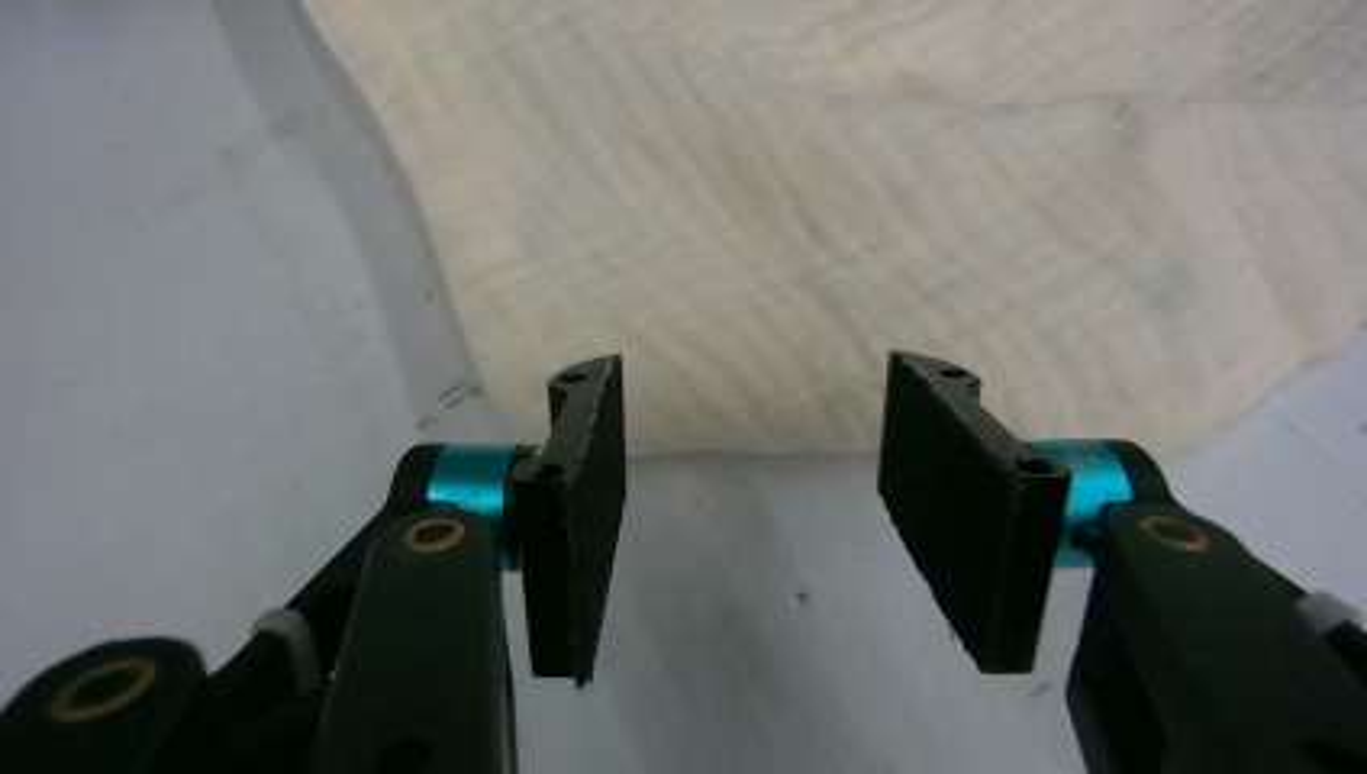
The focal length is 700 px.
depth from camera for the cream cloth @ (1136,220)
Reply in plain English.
Roughly 15.9 centimeters from the viewpoint.
